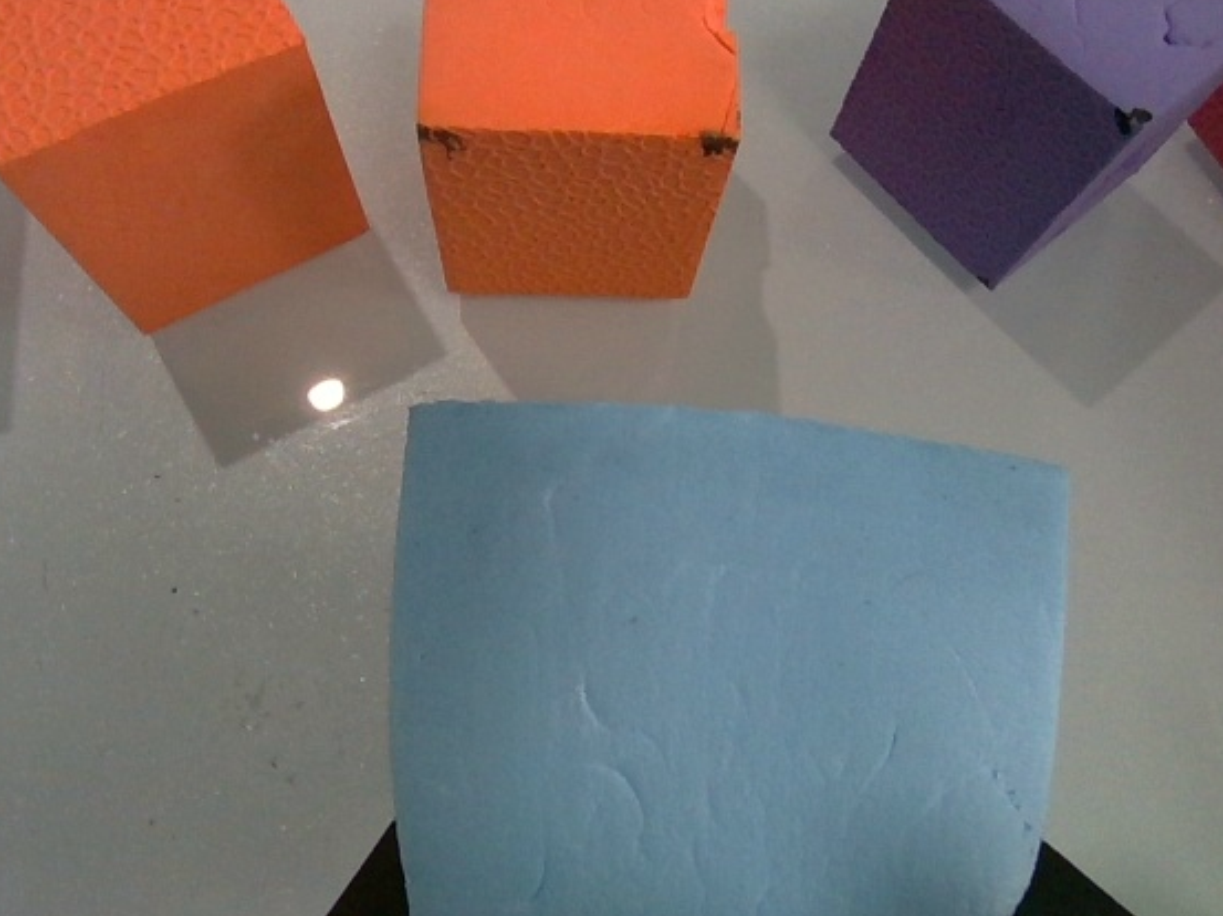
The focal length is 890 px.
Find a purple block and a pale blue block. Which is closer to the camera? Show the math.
Purple block: at (1007, 96), depth ≈ 18.2 cm
Pale blue block: at (728, 662), depth ≈ 6.9 cm
Depths: 6.9 < 18.2
Answer: pale blue block
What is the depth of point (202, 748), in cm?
18.8
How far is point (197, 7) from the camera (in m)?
0.162
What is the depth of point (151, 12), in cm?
16.1
